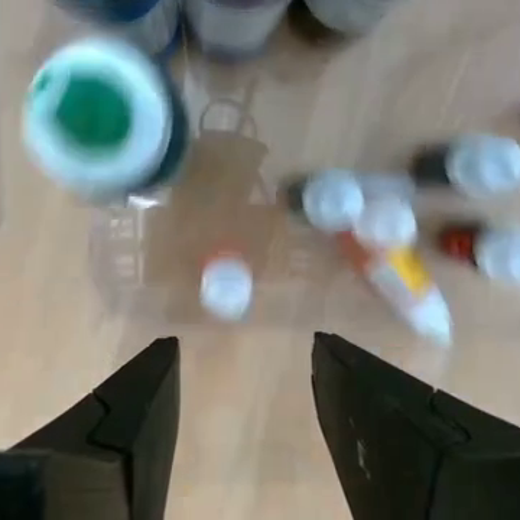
Measured from the fingertips, the white cap at (488, 166) is 99 millimeters away.
